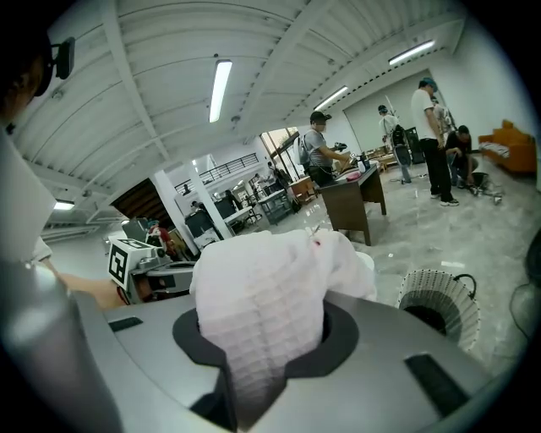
the depth at pixel (194, 228)? The camera sees pixel (194, 228) at a depth of 2.94 m.
Camera-to-pixel (232, 197) range? The picture puts pixel (232, 197) at a depth of 3.42 m.
Determine the distance from pixel (194, 228) to pixel (292, 209). The vector from pixel (194, 228) to pixel (292, 209) has a length of 2.67 m.
i need the depth for pixel (237, 221) The camera sees pixel (237, 221) at a depth of 3.39 m.
